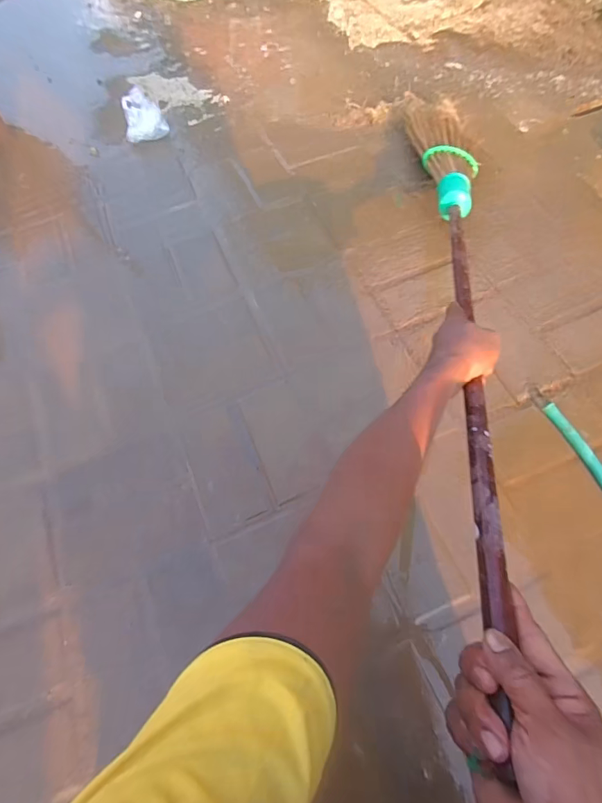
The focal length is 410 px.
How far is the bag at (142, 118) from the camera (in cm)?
103.0
